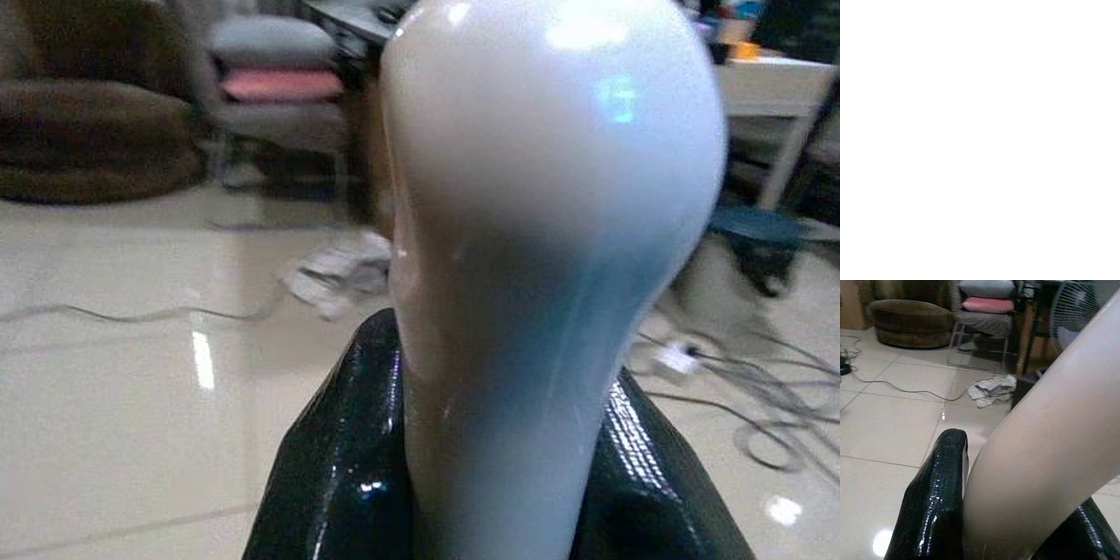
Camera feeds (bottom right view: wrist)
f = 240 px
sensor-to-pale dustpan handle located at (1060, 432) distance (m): 0.059
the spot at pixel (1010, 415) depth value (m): 0.067
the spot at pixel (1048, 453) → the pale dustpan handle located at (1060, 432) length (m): 0.006
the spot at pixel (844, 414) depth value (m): 1.112
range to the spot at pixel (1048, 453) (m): 0.060
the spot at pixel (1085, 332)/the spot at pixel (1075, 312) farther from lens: spot at pixel (1075, 312)
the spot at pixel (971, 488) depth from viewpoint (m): 0.062
